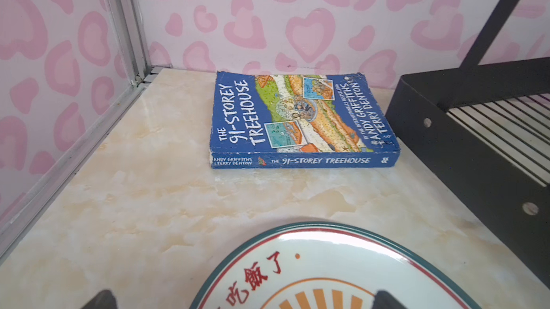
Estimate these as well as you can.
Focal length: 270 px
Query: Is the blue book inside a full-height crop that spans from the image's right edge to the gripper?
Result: yes
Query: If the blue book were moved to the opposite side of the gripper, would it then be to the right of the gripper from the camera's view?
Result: no
